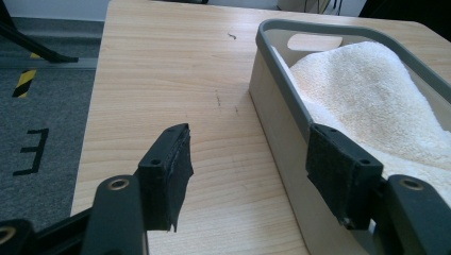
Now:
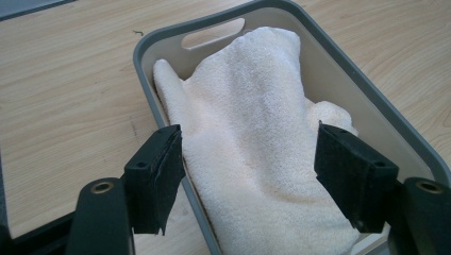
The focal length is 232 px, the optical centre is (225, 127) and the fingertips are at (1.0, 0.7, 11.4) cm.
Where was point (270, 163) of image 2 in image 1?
[390, 132]
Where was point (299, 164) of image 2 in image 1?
[427, 134]
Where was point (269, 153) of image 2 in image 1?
[390, 124]
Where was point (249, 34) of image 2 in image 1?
[355, 44]
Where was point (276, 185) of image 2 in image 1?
[400, 150]
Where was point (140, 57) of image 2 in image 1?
[263, 32]
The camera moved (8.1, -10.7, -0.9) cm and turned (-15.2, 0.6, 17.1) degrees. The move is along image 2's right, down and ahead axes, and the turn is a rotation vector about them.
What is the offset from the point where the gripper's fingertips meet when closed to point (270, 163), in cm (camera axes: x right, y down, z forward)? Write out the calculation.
Match in image 1: (390, 132)
Lens distortion: small
Without the rotation = (390, 132) rotated by (15.2, -0.6, -17.1) degrees = (380, 18)
Disparity in y = 18 - 163 = -145 px
Pixels from centre = 18 - 127 = -109 px
Depth = (focal length * move down - pixels from centre * move ahead) / disparity = (232 * (-10.7) - (-109) * (-0.9)) / (-145) = (-2482.4 - 98.1) / (-145) = -2580.5 / (-145) = 17.8 cm
Right of the camera = (x - centre x) * depth / focal length = (270 - 225) * 17.8 / 232 = 3.5 cm
Down from the camera = (y - centre y) * depth / focal length = (163 - 127) * 17.8 / 232 = 2.8 cm
Offset = (right, down, depth) - fingertips = (3.5, 2.8, 17.8) - (1.0, 0.7, 11.4) = (2.5, 2.1, 6.4) cm
Would the fingertips close on that exact spot? no
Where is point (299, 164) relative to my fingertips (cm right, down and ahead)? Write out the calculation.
Match in image 1: (427, 134)
Lens distortion: small
Without the rotation = (427, 134) rotated by (15.2, -0.6, -17.1) degrees = (419, 9)
Disparity in y = 9 - 164 = -155 px
Pixels from centre = 9 - 127 = -118 px
Depth = (focal length * move down - pixels from centre * move ahead) / disparity = (232 * (-10.7) - (-118) * (-0.9)) / (-155) = (-2482.4 - 106.2) / (-155) = -2588.6 / (-155) = 16.7 cm
Right of the camera = (x - centre x) * depth / focal length = (299 - 225) * 16.7 / 232 = 5.3 cm
Down from the camera = (y - centre y) * depth / focal length = (164 - 127) * 16.7 / 232 = 2.7 cm
Offset = (right, down, depth) - fingertips = (5.3, 2.7, 16.7) - (1.0, 0.7, 11.4) = (4.3, 2.0, 5.3) cm
Would the fingertips close on that exact spot? no
